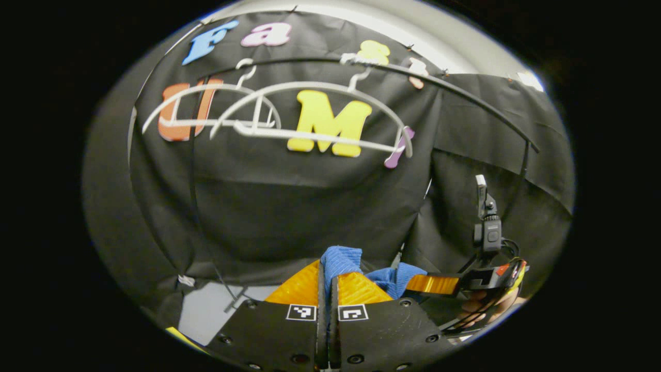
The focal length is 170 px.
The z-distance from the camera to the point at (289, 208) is 74.7 centimeters.
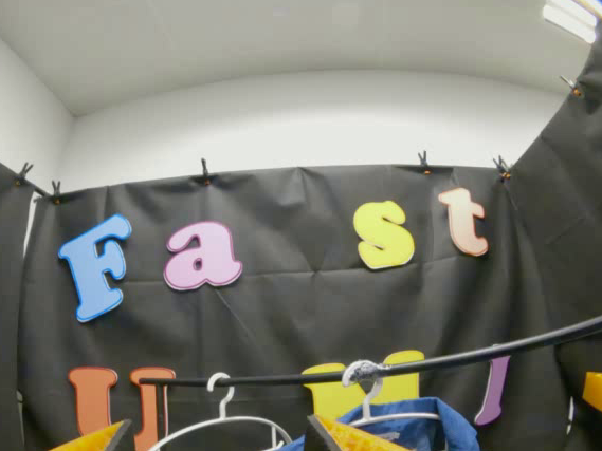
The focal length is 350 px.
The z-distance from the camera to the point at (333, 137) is 188.8 centimeters.
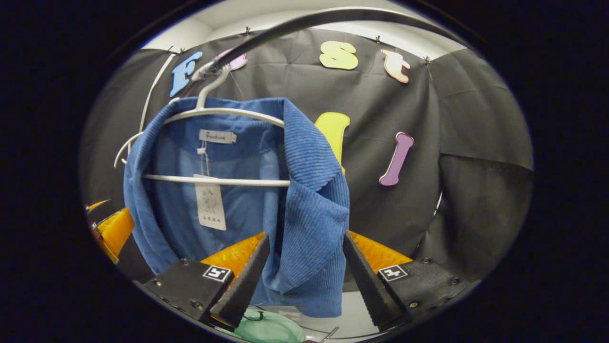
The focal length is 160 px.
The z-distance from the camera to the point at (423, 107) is 59.0 centimeters.
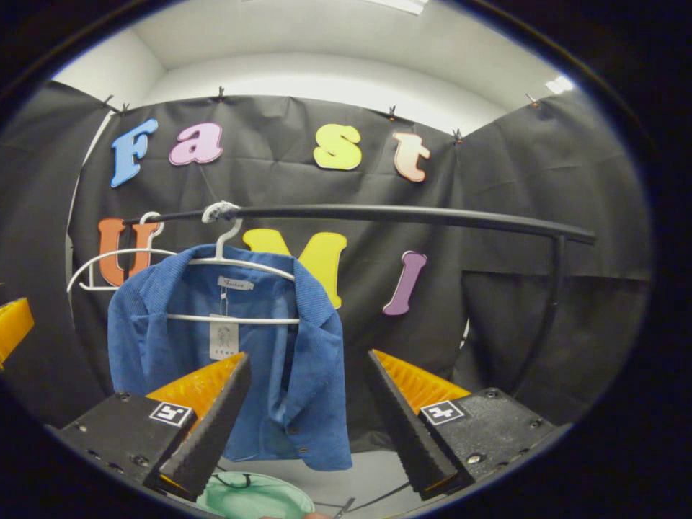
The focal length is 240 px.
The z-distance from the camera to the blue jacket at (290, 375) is 32.5 centimeters.
